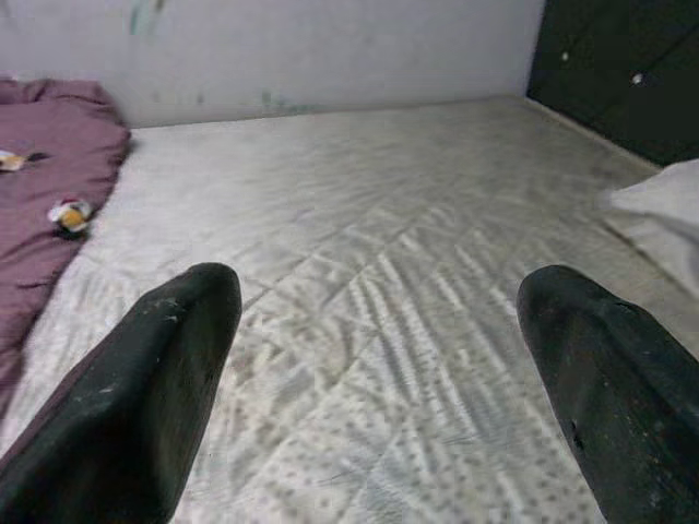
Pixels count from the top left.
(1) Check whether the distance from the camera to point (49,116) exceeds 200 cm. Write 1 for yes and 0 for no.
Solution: 0
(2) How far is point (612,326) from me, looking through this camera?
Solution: 7.1 cm
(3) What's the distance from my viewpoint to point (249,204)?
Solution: 87.0 cm
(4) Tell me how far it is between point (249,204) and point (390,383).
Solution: 49.4 cm
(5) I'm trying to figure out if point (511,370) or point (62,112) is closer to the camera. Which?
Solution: point (511,370)
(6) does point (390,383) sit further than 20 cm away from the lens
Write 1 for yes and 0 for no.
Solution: 1
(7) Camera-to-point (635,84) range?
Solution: 101.4 cm
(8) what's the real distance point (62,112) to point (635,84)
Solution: 133.8 cm
